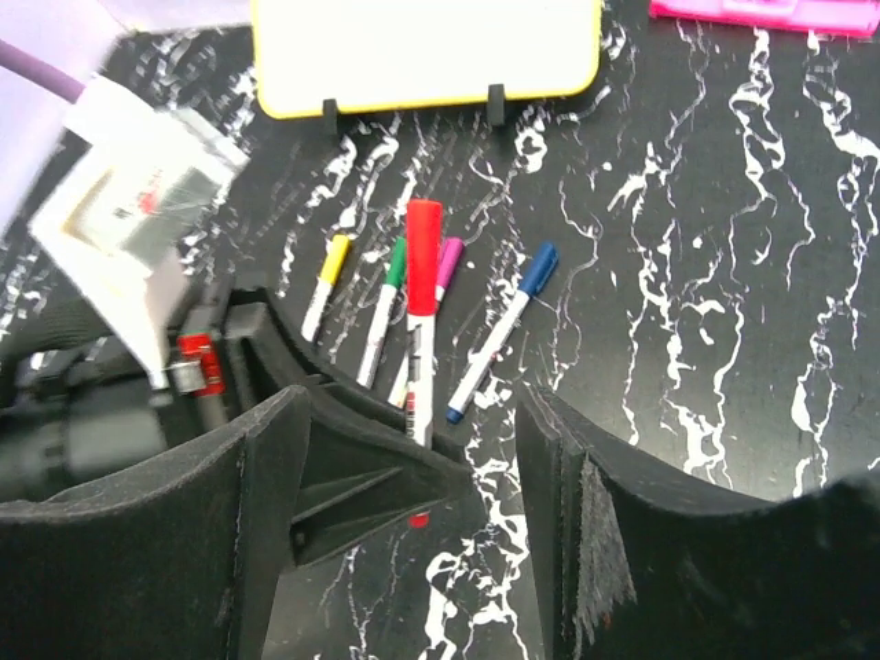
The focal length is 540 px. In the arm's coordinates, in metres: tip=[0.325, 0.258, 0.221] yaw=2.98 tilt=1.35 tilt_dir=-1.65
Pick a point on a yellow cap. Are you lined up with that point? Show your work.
Yellow cap: at (336, 256)
Going straight down, the gripper lands at: (529, 503)
Gap right in the picture: about -0.133 m
Gap up in the picture: about 0.193 m
Picture right, in the arm's axes = (cos(yaw), sin(yaw)) = (cos(2.98), sin(2.98)) = (-0.987, 0.161)
Picture up, in the arm's axes = (-sin(yaw), cos(yaw)) = (-0.161, -0.987)
Move = gap right * picture right + gap up * picture up = -0.133 * (-0.987, 0.161) + 0.193 * (-0.161, -0.987) = (0.100, -0.212) m
New position = tip + move = (0.325, 0.258) + (0.100, -0.212) = (0.425, 0.046) m
Length of the move = sqrt(0.100^2 + (-0.212)^2) = 0.234 m
Lined up (within 0.02 m)? 0.234 >= 0.02, so no
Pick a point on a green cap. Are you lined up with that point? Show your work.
Green cap: at (396, 261)
Going straight down, the gripper lands at: (529, 503)
Gap right in the picture: about -0.082 m
Gap up in the picture: about 0.178 m
Picture right, in the arm's axes = (cos(yaw), sin(yaw)) = (cos(2.98), sin(2.98)) = (-0.987, 0.161)
Picture up, in the arm's axes = (-sin(yaw), cos(yaw)) = (-0.161, -0.987)
Move = gap right * picture right + gap up * picture up = -0.082 * (-0.987, 0.161) + 0.178 * (-0.161, -0.987) = (0.052, -0.189) m
New position = tip + move = (0.325, 0.258) + (0.052, -0.189) = (0.377, 0.069) m
Length of the move = sqrt(0.052^2 + (-0.189)^2) = 0.196 m
Lined up (within 0.02 m)? 0.196 >= 0.02, so no
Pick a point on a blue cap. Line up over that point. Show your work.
Blue cap: at (538, 266)
Going straight down, the gripper lands at: (529, 503)
Gap right in the picture: about 0.021 m
Gap up in the picture: about 0.154 m
Picture right, in the arm's axes = (cos(yaw), sin(yaw)) = (cos(2.98), sin(2.98)) = (-0.987, 0.161)
Picture up, in the arm's axes = (-sin(yaw), cos(yaw)) = (-0.161, -0.987)
Move = gap right * picture right + gap up * picture up = 0.021 * (-0.987, 0.161) + 0.154 * (-0.161, -0.987) = (-0.046, -0.149) m
New position = tip + move = (0.325, 0.258) + (-0.046, -0.149) = (0.279, 0.109) m
Length of the move = sqrt((-0.046)^2 + (-0.149)^2) = 0.156 m
Lined up to begin with (within 0.02 m)? 0.156 >= 0.02, so no
